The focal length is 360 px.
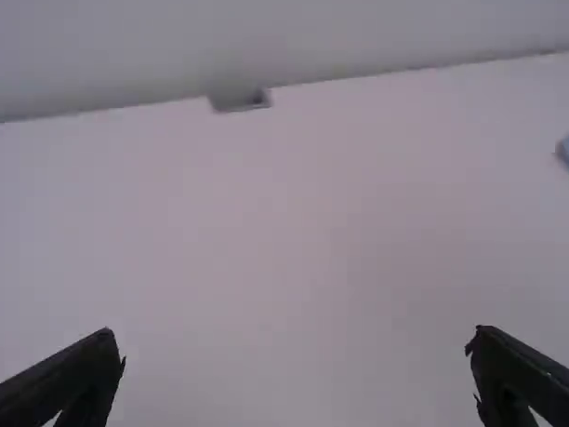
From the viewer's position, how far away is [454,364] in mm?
268

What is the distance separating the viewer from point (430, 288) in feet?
0.99

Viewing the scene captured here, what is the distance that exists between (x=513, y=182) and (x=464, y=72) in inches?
8.48

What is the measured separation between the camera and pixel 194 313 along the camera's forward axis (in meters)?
0.26

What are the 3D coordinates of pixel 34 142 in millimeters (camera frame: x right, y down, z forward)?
(-222, -63, 327)

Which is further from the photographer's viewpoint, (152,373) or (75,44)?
(75,44)

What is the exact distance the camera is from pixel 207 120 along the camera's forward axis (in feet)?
1.25

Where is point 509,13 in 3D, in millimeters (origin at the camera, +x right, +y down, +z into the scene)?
(329, -293, 519)

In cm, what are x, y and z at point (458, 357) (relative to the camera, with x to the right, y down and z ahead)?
(13.3, 11.0, 27.1)

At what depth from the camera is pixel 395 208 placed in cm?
34.9

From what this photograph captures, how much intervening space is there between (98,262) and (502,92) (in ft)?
1.80

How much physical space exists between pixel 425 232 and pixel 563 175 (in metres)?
0.23

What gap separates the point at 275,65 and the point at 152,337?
328 mm

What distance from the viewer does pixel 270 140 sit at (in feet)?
1.24

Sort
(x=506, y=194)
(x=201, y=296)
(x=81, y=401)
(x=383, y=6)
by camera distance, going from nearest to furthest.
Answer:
(x=81, y=401)
(x=201, y=296)
(x=506, y=194)
(x=383, y=6)

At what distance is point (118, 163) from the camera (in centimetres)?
32.9

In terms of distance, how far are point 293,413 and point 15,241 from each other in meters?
0.23

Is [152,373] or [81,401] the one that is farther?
[152,373]

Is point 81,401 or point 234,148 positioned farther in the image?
point 234,148

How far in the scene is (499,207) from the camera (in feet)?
1.22

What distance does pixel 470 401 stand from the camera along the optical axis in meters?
0.25

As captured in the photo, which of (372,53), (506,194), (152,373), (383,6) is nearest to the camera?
(152,373)

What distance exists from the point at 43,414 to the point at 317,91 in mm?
424
